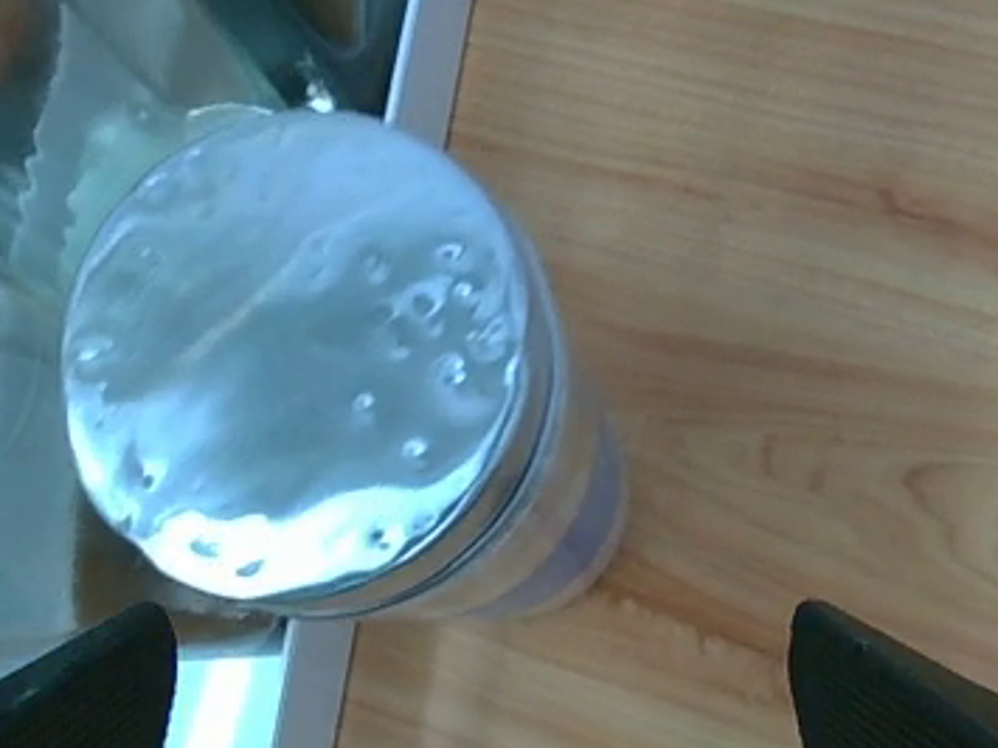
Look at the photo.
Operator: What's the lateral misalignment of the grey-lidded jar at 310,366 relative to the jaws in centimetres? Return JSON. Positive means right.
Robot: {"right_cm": -1.9}
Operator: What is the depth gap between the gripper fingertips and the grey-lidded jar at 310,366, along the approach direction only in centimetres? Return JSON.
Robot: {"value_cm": 0.6}
